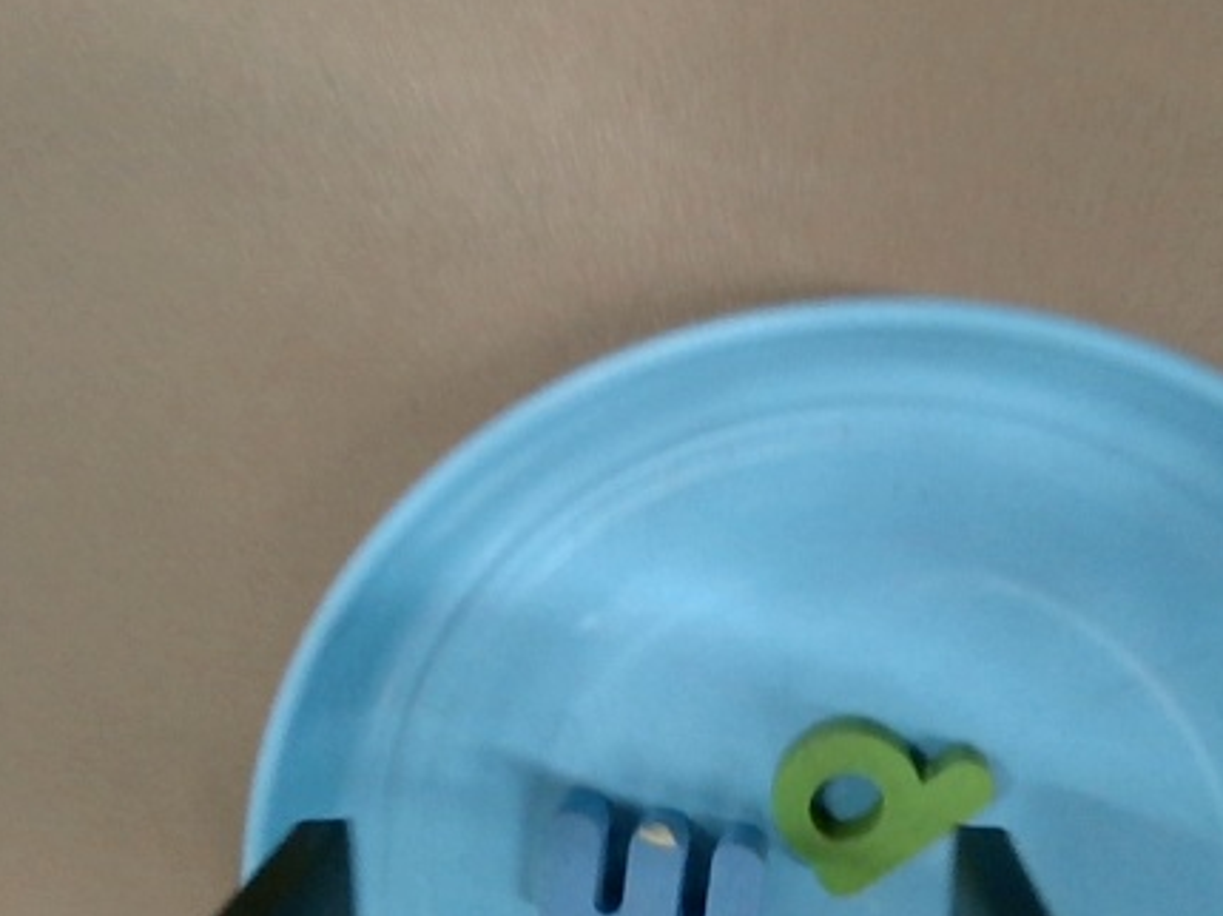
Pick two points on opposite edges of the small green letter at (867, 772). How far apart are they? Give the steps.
Real size ≈ 2.4 cm
Endpoints: (834, 721), (918, 850)
Size in pixels = √((918 - 834)² + (850 - 721)²) = 154 px
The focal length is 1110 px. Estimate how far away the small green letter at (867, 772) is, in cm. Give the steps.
Distance = focal length × real size / size in pixels = 1110 × 2.4 / 154 = 17.3 cm
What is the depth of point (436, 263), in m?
0.183
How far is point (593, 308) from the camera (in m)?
0.181
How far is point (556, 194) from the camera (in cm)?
17.9
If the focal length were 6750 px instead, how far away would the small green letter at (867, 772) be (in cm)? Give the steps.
Distance = focal length × real size / size in pixels = 6750 × 2.4 / 154 = 105.2 cm
